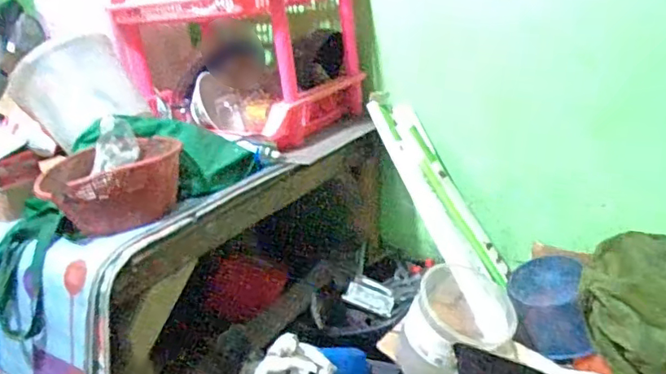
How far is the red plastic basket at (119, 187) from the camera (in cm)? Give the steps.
Edge pixels: (34, 193), (180, 162)
True span: about 23.1 cm
Span in pixels = sqrt((180 - 34)^2 + (193 - 162)^2) = 149 px
Focal length: about 560 px
Depth = focal length * true span / span in pixels = 560 * 23.1 / 149 = 86.8 cm
